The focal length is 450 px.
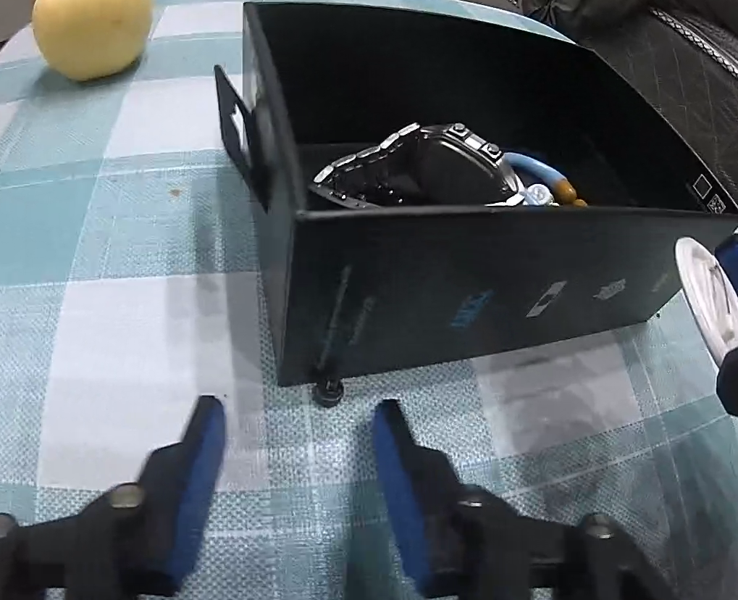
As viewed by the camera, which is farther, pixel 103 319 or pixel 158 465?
pixel 103 319

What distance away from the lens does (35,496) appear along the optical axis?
0.094m

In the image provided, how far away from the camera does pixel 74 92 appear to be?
0.203 meters

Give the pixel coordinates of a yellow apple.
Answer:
[92, 21]

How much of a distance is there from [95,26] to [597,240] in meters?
0.251

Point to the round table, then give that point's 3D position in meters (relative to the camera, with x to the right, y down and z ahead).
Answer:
(7, 258), at (-0.143, -0.018, 0.135)

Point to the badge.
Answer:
[706,298]

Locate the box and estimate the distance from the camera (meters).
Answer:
(449, 287), 0.107 meters

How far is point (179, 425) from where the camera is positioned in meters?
0.119

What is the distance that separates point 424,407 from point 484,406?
0.85 inches

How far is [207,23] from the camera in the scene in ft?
0.900

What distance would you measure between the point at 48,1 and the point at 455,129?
22.3 centimetres

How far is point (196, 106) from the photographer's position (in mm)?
208

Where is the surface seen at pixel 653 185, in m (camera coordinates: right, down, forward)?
(0.133, -0.051, 0.170)

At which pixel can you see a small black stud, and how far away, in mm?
[329,393], 131 mm

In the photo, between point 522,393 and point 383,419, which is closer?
point 383,419

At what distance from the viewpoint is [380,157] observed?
0.542 ft

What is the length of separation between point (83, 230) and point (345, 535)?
0.485 ft

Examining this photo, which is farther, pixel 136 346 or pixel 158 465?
pixel 136 346

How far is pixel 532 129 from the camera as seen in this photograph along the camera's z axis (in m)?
0.223

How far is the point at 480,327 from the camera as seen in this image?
0.133 metres

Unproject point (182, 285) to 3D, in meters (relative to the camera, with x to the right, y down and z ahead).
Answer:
(-0.065, -0.005, 0.146)
